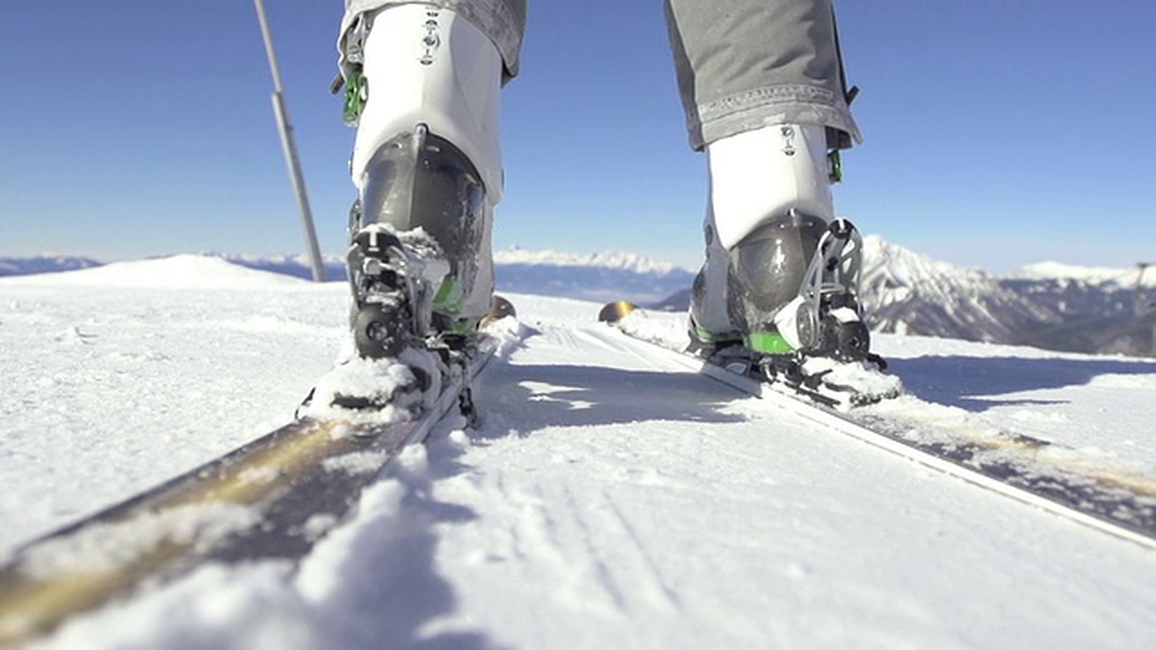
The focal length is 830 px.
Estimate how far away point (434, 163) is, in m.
1.040
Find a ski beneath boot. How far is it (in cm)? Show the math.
Location: (941, 448)
Opposite edges: (600, 318), (1153, 519)
Apparent span = sqrt((1153 - 600)^2 + (519 - 318)^2) = 588 px
Real span: about 55.0 cm
Depth = focal length * real span / apparent span = 830 * 55.0 / 588 = 77.6 cm
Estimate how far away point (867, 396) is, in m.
1.051
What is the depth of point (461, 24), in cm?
110.3
